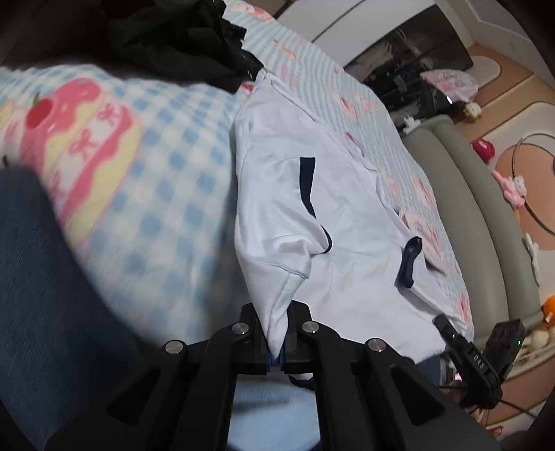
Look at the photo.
From the lens, point 126,251 is about 4.3in away.
The depth of point 377,129 is 33.2in.
Comparing how far point 156,334 and point 190,137 are from the camera, the farther is point 190,137.
Looking through the camera, point 221,317 is about 5.8in away.
The range from the camera to point 94,202 is 3.8in.
The depth of point 138,111 is 5.2in.
